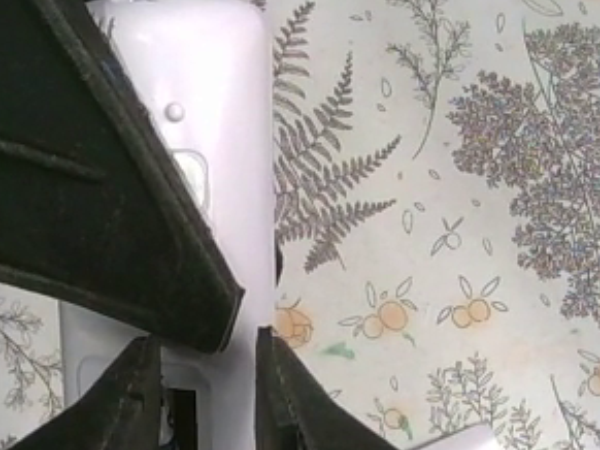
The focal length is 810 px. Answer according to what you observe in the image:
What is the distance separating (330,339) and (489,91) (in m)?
0.129

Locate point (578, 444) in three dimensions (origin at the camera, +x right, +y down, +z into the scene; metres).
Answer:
(0.116, 0.092, 0.348)

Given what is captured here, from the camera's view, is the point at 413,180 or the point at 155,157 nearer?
the point at 155,157

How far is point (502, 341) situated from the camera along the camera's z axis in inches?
13.85

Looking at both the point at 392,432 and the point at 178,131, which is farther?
the point at 392,432

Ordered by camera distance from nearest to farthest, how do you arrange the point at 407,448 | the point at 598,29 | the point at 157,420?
the point at 157,420
the point at 407,448
the point at 598,29

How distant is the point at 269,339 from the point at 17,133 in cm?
5.7

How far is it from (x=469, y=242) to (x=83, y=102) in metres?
0.247

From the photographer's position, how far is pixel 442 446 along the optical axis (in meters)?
0.342

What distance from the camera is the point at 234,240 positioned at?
0.492ft

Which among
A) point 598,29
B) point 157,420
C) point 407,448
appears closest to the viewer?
point 157,420

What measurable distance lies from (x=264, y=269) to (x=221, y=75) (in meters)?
0.037

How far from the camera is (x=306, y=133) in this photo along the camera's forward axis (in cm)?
35.8

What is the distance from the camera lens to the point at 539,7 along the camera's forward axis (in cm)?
37.4

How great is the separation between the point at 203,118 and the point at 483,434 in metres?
0.244

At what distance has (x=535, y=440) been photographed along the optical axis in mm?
347

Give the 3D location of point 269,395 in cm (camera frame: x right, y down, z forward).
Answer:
(-0.5, 2.5, 11.9)

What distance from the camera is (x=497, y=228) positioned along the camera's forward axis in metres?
0.359

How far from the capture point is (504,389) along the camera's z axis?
1.145ft

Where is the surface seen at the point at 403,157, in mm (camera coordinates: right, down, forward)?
(44, -29, 360)

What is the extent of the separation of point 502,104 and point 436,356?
11.4 centimetres

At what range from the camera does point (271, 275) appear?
6.26 inches

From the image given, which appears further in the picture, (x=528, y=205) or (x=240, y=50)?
(x=528, y=205)
